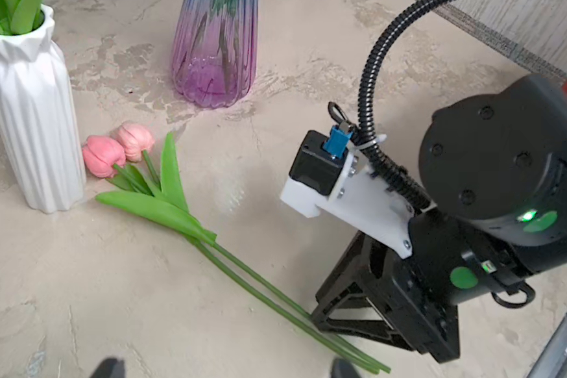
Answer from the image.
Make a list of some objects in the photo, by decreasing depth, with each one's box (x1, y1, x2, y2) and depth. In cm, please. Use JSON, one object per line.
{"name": "pink tulip", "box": [114, 122, 155, 162], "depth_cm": 43.8}
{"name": "pink tulip", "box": [82, 136, 126, 179], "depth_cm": 41.9}

